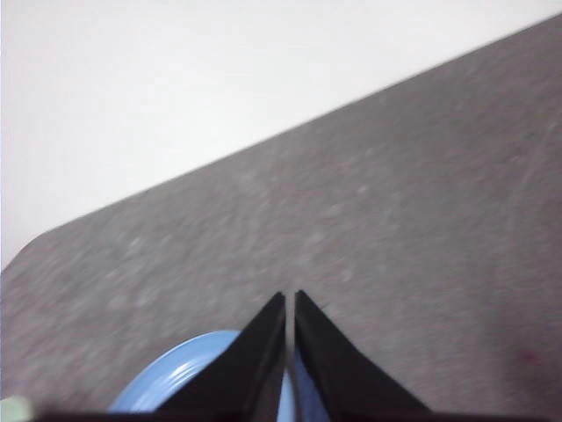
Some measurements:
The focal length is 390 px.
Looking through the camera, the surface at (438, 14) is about 60.6 cm away.
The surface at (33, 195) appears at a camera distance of 86.5 cm.
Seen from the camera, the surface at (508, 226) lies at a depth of 34.8 cm.
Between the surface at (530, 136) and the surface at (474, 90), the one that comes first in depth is the surface at (530, 136).
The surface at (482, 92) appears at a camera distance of 53.1 cm.
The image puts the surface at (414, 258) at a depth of 36.9 cm.
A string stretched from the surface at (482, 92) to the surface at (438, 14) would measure 16.3 cm.
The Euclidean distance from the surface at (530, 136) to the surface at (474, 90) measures 14.9 cm.
